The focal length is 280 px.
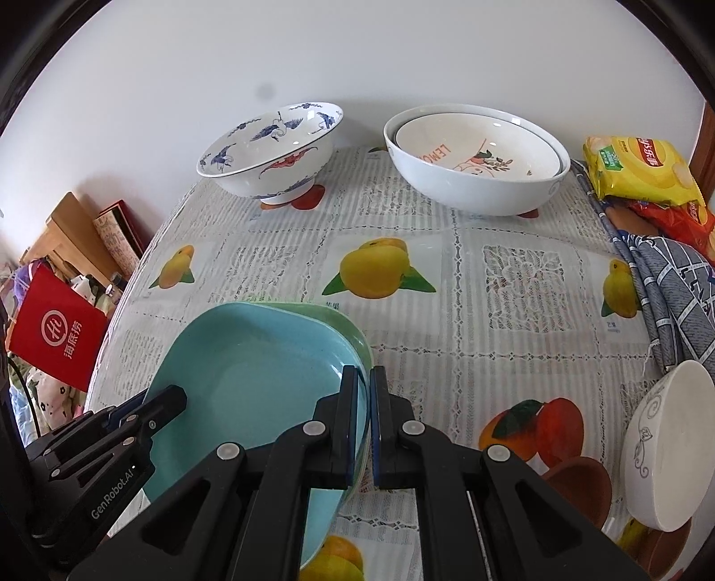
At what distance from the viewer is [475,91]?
0.864 feet

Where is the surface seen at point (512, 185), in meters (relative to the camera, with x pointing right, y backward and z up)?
(0.115, -0.175, 0.092)

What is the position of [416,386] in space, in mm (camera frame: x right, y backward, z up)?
(36, -176, -54)

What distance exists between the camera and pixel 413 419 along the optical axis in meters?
0.08

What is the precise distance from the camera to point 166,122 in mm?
316

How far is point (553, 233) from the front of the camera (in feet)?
0.74

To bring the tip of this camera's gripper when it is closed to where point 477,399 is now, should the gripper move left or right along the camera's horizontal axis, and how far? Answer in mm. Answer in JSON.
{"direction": "right", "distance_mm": 74}

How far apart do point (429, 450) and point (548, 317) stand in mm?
178

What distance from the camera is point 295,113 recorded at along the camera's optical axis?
303mm

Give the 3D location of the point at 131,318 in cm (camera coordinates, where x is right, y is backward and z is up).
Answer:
(-28.7, -25.1, -1.7)

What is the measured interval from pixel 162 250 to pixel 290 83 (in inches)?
11.65

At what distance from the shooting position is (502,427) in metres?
0.15

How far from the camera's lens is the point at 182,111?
11.95 inches

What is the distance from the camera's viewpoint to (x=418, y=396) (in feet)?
0.56

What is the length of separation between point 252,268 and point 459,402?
0.715 ft

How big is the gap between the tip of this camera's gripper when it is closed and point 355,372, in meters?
0.02

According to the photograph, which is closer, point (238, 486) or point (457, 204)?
point (238, 486)

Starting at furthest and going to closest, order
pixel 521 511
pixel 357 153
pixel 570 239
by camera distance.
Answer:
pixel 357 153, pixel 570 239, pixel 521 511

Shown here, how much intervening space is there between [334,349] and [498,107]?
1.252 ft

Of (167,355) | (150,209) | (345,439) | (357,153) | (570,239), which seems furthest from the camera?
(150,209)

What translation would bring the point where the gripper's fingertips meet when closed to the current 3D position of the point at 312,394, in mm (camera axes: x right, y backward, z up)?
(-29, -14, -13)

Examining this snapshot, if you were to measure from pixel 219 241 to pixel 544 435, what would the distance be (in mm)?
365

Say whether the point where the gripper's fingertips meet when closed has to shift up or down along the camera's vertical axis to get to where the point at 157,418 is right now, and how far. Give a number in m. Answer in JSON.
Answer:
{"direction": "down", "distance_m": 0.030}

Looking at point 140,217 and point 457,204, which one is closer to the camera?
point 457,204

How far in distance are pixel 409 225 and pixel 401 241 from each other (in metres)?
0.03

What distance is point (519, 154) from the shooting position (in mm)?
256

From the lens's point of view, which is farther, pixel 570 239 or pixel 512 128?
pixel 512 128
